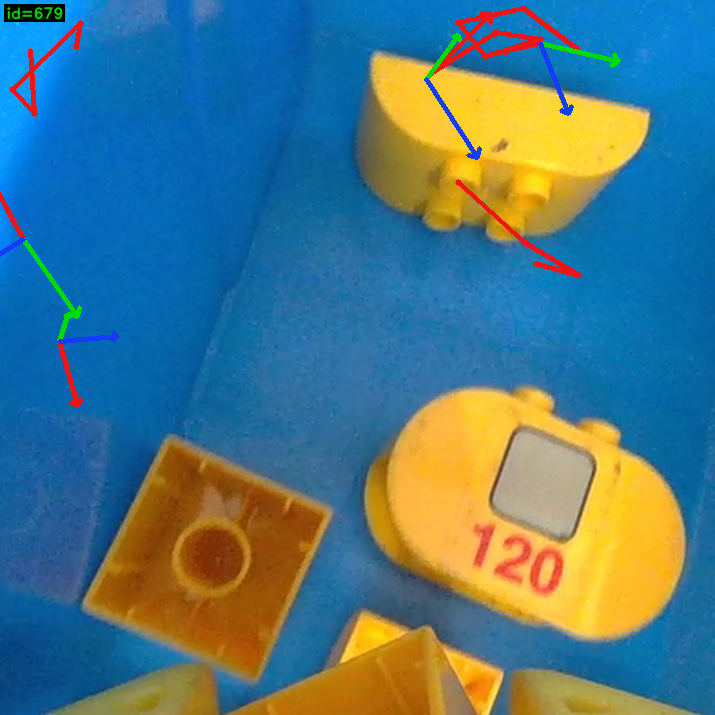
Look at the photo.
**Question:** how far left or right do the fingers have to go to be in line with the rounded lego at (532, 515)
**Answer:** The TCP must translate sideways to align with the rounded lego at (532, 515), by 3.2 cm to the right.

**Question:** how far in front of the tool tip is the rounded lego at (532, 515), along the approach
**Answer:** The forward distance from the fingertips along the tool axis to the rounded lego at (532, 515) is 4.8 cm.

